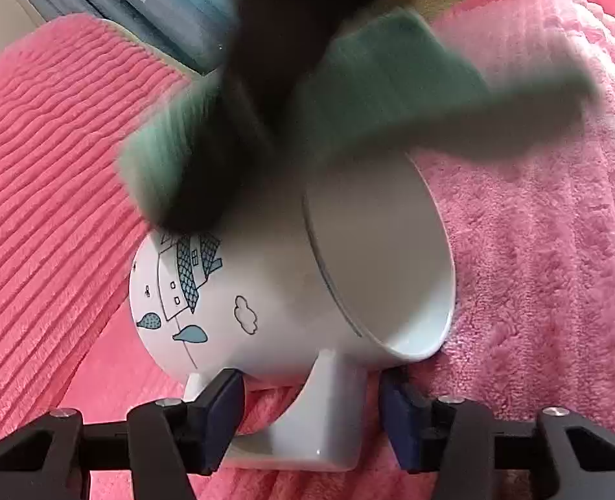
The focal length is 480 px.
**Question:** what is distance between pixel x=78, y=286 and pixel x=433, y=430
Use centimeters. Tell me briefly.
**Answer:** Pixel x=78, y=286 and pixel x=433, y=430 are 43.2 cm apart.

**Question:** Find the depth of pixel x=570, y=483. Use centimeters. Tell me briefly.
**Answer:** The picture puts pixel x=570, y=483 at a depth of 6.4 cm.

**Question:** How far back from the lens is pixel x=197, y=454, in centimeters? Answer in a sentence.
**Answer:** The distance from the camera to pixel x=197, y=454 comes out to 9.6 cm.

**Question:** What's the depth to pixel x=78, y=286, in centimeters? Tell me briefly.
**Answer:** The range from the camera to pixel x=78, y=286 is 44.7 cm.

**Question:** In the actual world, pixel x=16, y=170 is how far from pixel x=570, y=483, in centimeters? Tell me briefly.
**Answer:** The straight-line distance between pixel x=16, y=170 and pixel x=570, y=483 is 55.1 cm.

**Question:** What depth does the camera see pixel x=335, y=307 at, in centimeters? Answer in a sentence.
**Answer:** In this image, the depth of pixel x=335, y=307 is roughly 12.3 cm.

